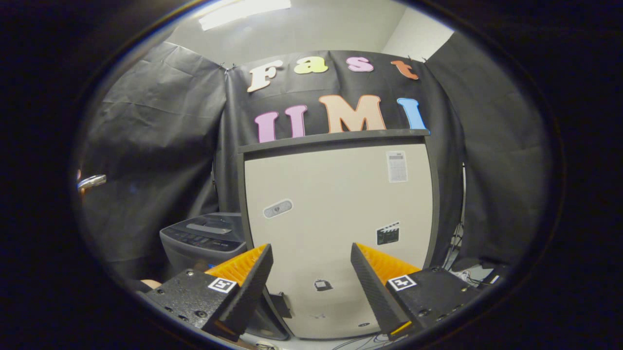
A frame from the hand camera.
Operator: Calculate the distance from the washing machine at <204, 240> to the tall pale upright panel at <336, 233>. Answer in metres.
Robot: approximately 0.359 m
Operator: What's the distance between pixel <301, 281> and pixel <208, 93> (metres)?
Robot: approximately 1.177 m
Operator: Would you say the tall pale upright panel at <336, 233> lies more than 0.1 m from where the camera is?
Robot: yes
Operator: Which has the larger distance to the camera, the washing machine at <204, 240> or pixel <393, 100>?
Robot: pixel <393, 100>
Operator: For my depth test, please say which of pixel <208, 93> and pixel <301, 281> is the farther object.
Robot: pixel <208, 93>
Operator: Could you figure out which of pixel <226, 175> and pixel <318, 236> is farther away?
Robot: pixel <226, 175>
